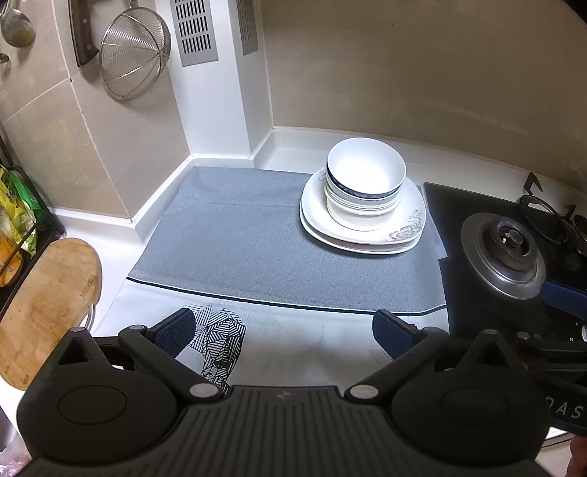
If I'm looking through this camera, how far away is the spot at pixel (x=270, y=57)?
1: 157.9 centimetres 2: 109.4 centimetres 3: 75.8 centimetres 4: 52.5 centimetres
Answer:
4
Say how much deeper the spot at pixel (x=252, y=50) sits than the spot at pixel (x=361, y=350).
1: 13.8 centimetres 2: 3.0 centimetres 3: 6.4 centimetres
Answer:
1
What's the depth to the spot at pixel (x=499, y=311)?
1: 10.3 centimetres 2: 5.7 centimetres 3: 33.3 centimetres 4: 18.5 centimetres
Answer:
3
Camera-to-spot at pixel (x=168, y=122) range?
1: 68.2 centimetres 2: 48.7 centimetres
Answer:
2
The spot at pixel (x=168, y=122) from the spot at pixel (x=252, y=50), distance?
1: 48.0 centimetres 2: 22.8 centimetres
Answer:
2
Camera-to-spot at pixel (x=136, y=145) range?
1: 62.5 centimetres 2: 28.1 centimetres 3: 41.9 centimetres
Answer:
3
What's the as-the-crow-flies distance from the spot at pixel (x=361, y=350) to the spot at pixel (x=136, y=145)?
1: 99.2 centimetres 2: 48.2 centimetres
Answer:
2
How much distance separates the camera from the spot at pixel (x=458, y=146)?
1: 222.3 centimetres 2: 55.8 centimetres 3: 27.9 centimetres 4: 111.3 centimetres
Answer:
2
